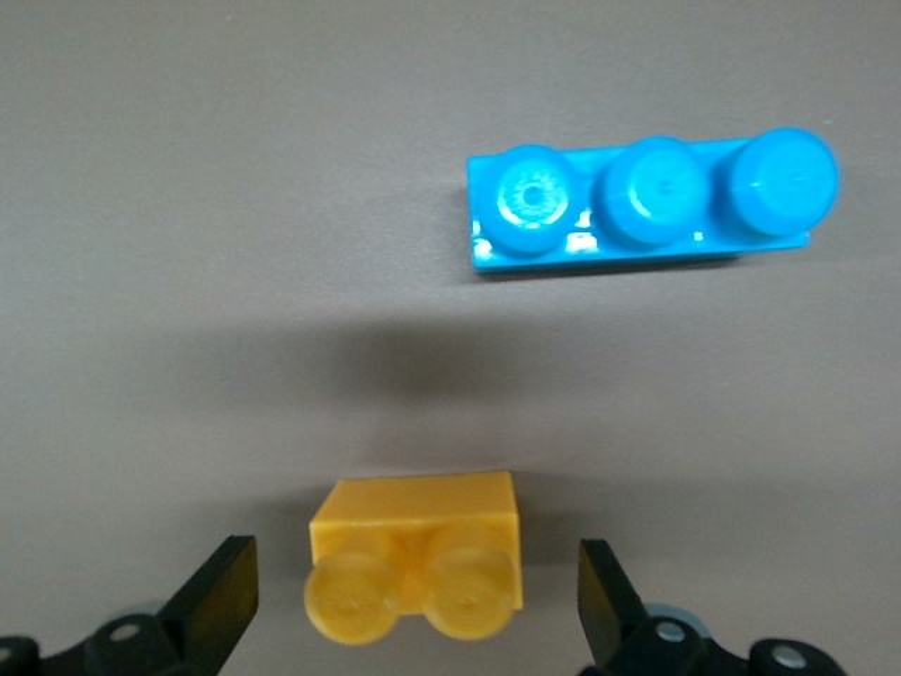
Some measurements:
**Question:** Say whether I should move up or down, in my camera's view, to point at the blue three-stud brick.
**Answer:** up

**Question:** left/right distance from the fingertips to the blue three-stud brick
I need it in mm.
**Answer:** right 62

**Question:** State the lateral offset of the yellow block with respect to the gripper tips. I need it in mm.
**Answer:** left 5

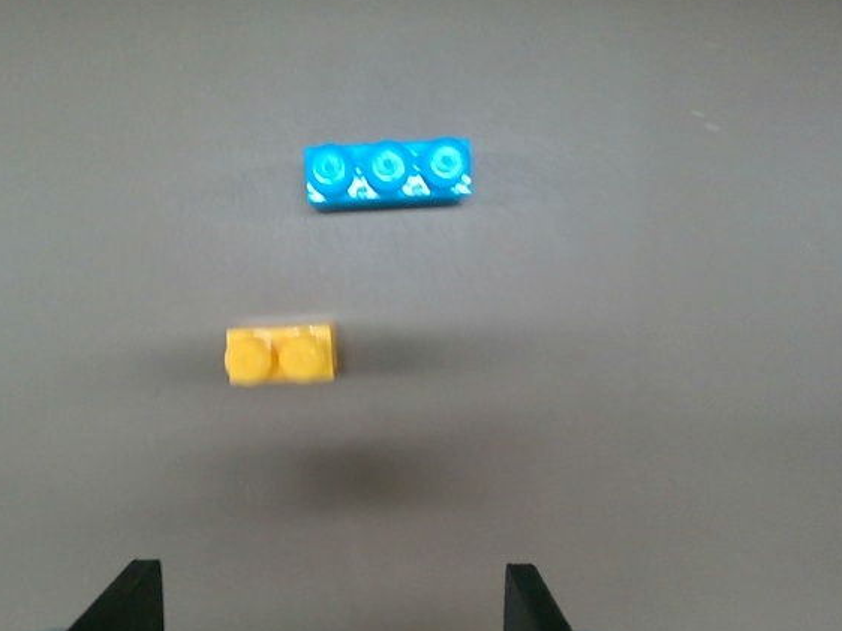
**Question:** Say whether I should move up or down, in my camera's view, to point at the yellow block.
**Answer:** up

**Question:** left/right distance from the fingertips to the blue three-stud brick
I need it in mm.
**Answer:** right 18

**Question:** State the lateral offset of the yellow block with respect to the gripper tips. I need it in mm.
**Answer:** left 53

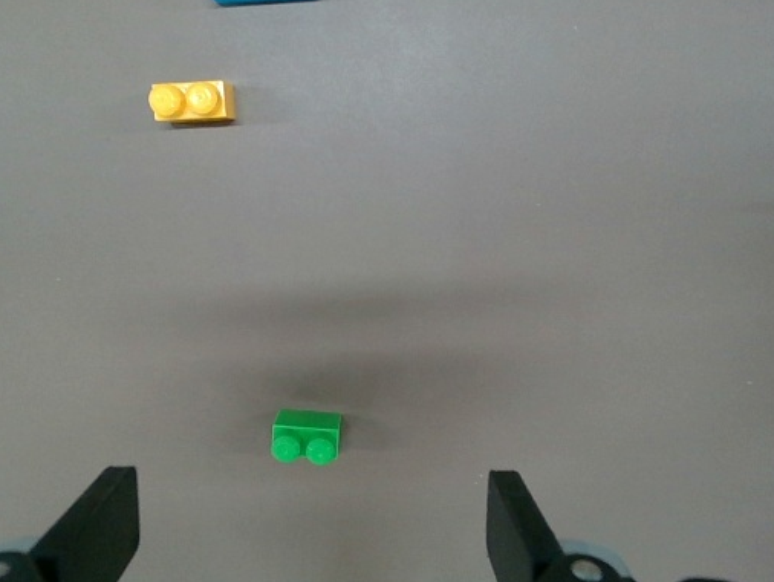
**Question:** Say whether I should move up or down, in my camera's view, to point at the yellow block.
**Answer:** up

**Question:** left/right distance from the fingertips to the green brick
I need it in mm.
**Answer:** left 37

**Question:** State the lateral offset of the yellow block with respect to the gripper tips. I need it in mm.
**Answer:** left 116

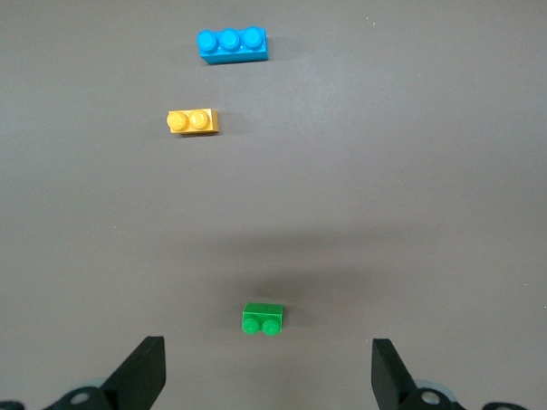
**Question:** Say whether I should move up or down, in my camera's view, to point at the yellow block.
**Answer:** up

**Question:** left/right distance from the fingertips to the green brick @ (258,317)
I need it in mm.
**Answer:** left 44

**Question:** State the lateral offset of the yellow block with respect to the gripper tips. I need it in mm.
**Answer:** left 142

